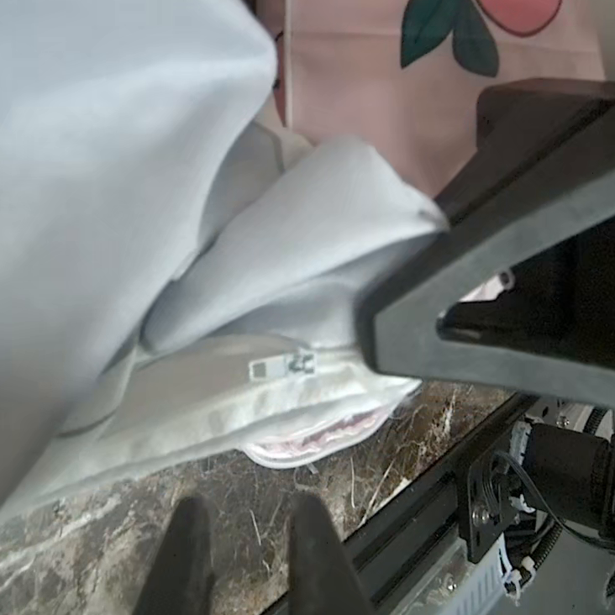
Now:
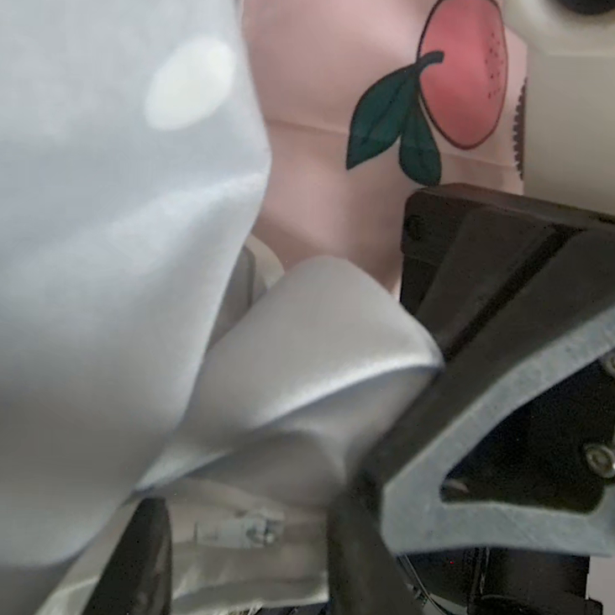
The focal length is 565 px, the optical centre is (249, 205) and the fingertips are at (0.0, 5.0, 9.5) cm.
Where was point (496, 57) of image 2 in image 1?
out of view
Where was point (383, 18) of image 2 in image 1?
out of view
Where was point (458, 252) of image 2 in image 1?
[497, 137]
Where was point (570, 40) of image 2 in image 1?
out of view
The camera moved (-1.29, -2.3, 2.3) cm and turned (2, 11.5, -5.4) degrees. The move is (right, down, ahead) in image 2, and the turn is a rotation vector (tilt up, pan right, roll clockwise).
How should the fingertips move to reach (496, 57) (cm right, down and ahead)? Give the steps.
In image 1: out of view, so can't triangulate
Estimated depth ≈ 20.3 cm
Right of the camera ≈ 8.9 cm
Down from the camera ≈ -5.0 cm
Offset = (right, down, depth) - fingertips = (8.9, -5.0, 20.3) - (0.0, 5.0, 9.5) = (8.9, -10.0, 10.8) cm
Between the fingers? no
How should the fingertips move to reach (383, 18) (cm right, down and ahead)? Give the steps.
In image 1: out of view, so can't triangulate
Estimated depth ≈ 18.0 cm
Right of the camera ≈ 4.3 cm
Down from the camera ≈ -5.6 cm
Offset = (right, down, depth) - fingertips = (4.3, -5.6, 18.0) - (0.0, 5.0, 9.5) = (4.3, -10.6, 8.5) cm
Between the fingers? no
